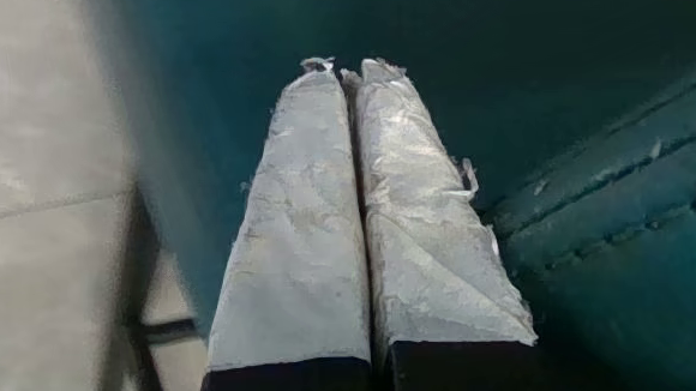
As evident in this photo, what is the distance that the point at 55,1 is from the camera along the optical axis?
112.9 cm

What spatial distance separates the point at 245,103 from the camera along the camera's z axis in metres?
0.211

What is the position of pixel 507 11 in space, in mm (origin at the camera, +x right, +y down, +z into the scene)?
(55, -64, 272)

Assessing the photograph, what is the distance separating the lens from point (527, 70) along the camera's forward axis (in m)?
0.252

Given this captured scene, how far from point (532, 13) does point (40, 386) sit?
66.3 centimetres

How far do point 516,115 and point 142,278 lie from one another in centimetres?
42.7

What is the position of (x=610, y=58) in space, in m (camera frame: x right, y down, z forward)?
(0.087, -0.046, 0.265)

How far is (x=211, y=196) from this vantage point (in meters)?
0.200

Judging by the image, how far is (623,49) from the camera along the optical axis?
0.270 m

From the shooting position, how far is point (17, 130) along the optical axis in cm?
96.1

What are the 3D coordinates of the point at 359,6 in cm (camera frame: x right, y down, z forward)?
(0.3, -6.2, 25.3)

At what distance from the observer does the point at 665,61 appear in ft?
0.880

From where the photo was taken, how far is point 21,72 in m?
1.022

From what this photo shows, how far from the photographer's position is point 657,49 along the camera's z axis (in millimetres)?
273
